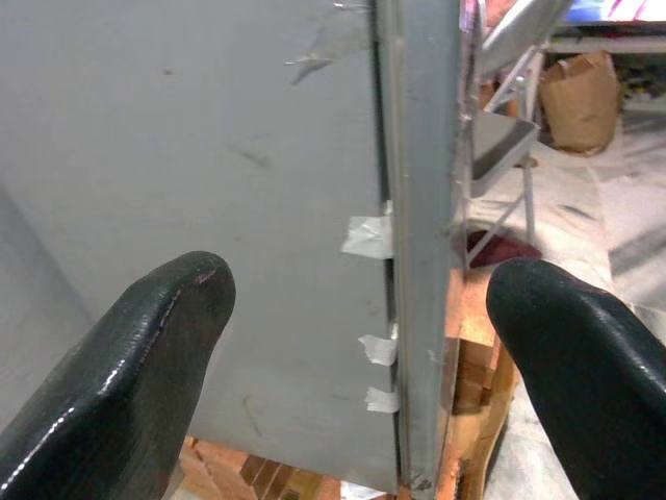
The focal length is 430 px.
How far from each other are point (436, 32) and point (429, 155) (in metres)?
0.074

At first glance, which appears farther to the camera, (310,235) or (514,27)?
(514,27)

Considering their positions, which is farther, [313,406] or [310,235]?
[313,406]

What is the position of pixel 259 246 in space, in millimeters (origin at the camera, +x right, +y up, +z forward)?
(-68, 2, 386)

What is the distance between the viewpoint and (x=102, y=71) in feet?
1.058

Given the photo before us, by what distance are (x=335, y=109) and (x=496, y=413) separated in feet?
2.689

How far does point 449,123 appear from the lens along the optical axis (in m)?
0.261

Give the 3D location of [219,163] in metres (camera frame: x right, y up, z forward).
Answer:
(-0.092, 0.069, 0.340)

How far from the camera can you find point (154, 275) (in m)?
0.081

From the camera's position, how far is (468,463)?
0.831 meters

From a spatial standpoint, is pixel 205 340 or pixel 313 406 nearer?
pixel 205 340

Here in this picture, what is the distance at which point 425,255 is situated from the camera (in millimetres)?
334

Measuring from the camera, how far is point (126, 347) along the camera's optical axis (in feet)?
0.202

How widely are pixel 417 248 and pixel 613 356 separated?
267mm

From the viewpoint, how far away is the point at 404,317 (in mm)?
389

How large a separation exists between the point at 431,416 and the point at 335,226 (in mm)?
285

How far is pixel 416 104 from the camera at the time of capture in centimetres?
25.6

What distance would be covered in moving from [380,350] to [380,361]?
1.9 cm

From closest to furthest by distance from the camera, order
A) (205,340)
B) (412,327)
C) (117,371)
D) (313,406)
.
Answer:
1. (117,371)
2. (205,340)
3. (412,327)
4. (313,406)

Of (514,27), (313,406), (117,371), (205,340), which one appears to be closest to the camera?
(117,371)

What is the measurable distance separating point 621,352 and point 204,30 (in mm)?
287

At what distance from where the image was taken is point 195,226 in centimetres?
40.2

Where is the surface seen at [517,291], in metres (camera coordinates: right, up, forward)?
(0.041, -0.009, 0.094)
